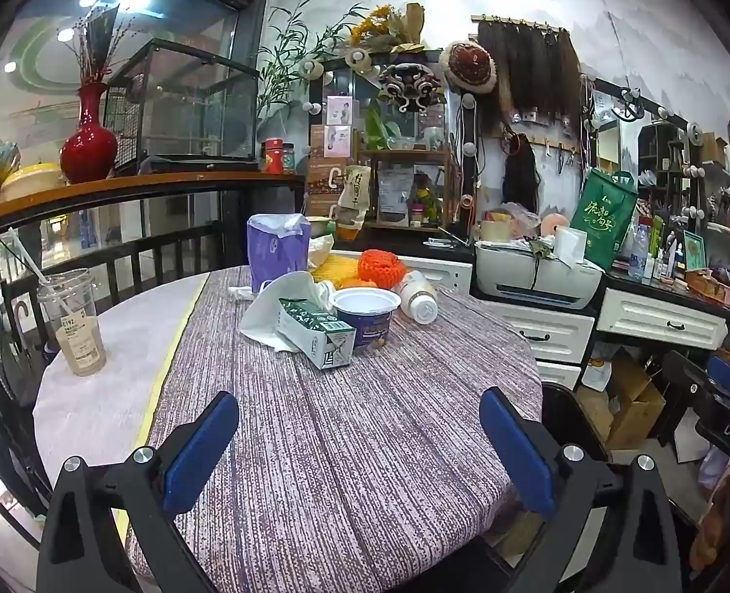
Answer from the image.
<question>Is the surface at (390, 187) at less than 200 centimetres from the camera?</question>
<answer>Yes.</answer>
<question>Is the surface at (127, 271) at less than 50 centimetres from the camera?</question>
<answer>No.</answer>
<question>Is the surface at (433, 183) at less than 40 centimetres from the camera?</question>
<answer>No.</answer>
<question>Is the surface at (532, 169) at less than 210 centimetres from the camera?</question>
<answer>Yes.</answer>
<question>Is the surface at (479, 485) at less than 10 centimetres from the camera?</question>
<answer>No.</answer>
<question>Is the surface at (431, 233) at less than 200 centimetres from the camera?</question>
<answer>Yes.</answer>
